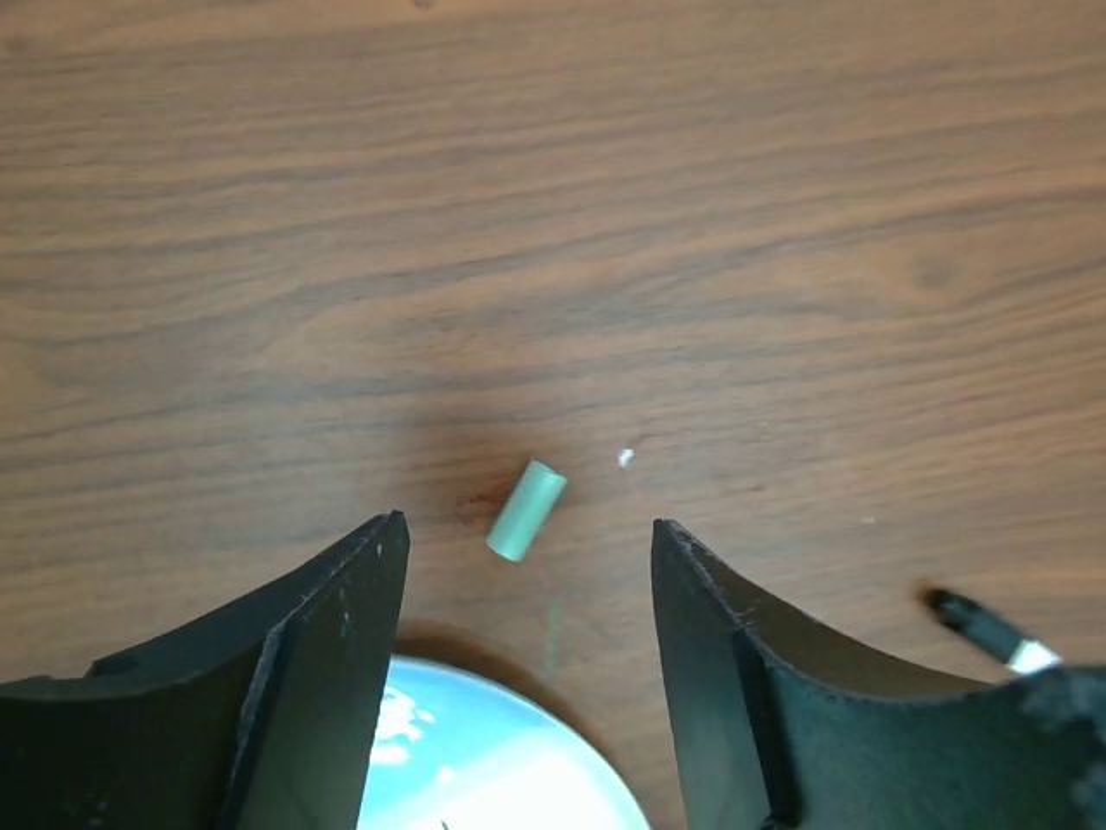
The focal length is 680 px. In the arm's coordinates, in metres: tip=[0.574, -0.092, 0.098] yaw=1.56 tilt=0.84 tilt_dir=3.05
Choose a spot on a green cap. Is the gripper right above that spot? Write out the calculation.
Green cap: at (527, 509)
Where the gripper would land: (515, 500)
Error right in the image ≈ 0.003 m
Error up in the image ≈ -0.003 m
Image right, in the arm's axes = (cos(yaw), sin(yaw)) = (cos(1.56), sin(1.56)) = (0.011, 1.000)
Image up, in the arm's axes = (-sin(yaw), cos(yaw)) = (-1.000, 0.011)
Move = error right × image right + error up × image up = 0.003 × (0.011, 1.000) + (-0.003) × (-1.000, 0.011) = (0.003, 0.003) m
New position = tip + move = (0.574, -0.092) + (0.003, 0.003) = (0.577, -0.089) m
Length of the move = √(0.003² + 0.003²) = 0.004 m
Lined up (within 0.02 m)? 0.004 < 0.02, so yes
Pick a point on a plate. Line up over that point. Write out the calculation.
Plate: at (486, 768)
Where the gripper would land: (515, 500)
Error right in the image ≈ -0.009 m
Error up in the image ≈ -0.085 m
Image right, in the arm's axes = (cos(yaw), sin(yaw)) = (cos(1.56), sin(1.56)) = (0.011, 1.000)
Image up, in the arm's axes = (-sin(yaw), cos(yaw)) = (-1.000, 0.011)
Move = error right × image right + error up × image up = -0.009 × (0.011, 1.000) + (-0.085) × (-1.000, 0.011) = (0.085, -0.010) m
New position = tip + move = (0.574, -0.092) + (0.085, -0.010) = (0.659, -0.102) m
Length of the move = √(0.085² + (-0.010)²) = 0.086 m
Already lined up (within 0.02 m)? 0.086 ≥ 0.02, so no
